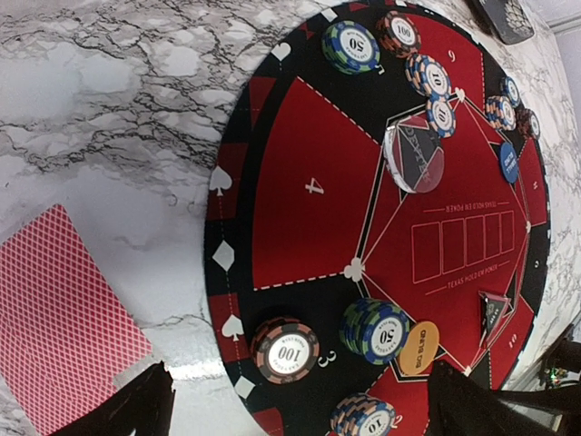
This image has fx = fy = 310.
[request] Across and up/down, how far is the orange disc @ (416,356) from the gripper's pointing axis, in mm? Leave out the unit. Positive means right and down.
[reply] (99, 108)
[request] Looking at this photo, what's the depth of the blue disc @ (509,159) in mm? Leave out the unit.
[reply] 292
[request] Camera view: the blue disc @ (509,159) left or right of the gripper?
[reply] right
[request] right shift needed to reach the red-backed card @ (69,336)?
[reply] no
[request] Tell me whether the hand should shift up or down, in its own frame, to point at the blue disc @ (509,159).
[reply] up
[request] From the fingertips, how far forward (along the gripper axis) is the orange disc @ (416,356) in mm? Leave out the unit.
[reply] 98
